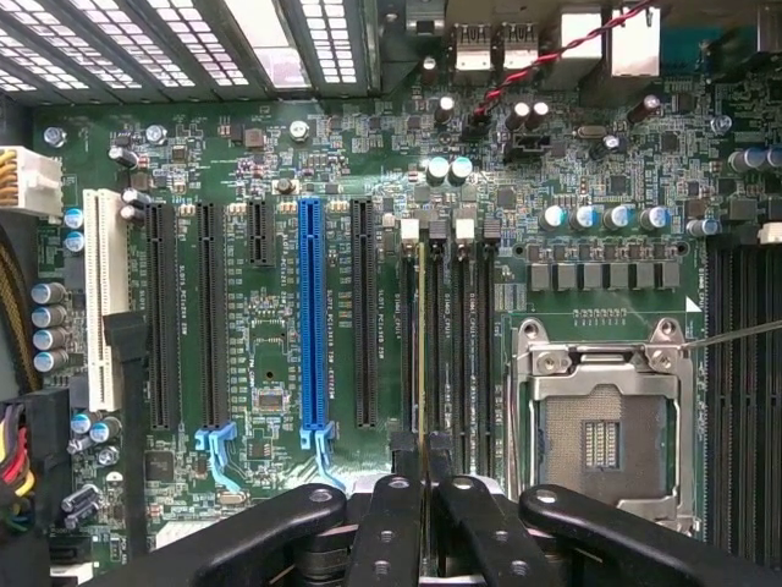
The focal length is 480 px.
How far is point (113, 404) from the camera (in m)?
0.183
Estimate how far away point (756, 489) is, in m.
0.194
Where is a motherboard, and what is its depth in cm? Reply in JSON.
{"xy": [351, 274], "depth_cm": 18.9}
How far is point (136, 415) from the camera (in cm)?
18.7
